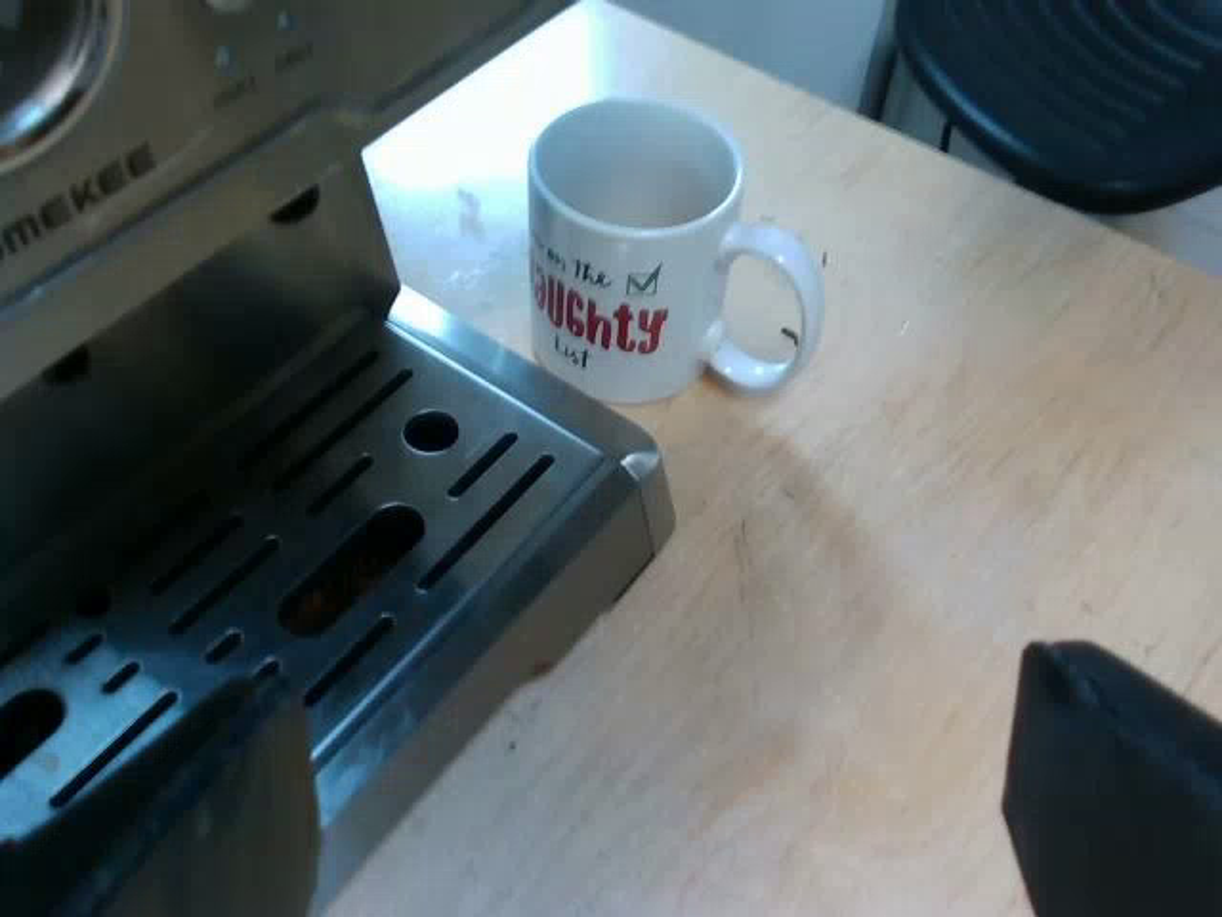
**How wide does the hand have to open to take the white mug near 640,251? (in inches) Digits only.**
4.1

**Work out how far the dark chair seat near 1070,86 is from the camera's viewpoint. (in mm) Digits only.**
937

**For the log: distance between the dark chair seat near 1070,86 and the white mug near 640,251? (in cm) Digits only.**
67.8

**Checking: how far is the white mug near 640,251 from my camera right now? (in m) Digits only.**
0.408

